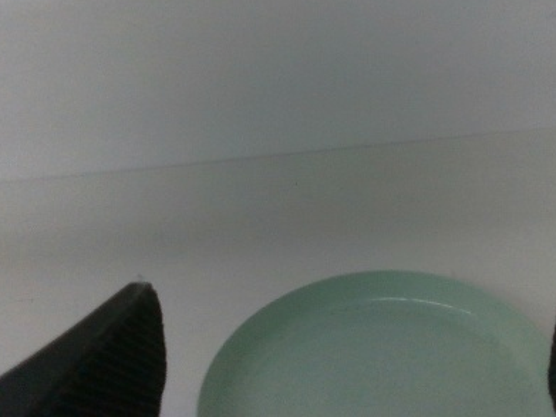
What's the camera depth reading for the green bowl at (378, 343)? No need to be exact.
approximately 15 in
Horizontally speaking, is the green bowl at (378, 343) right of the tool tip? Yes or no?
yes
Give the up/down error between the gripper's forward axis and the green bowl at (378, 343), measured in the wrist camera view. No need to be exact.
6 in down
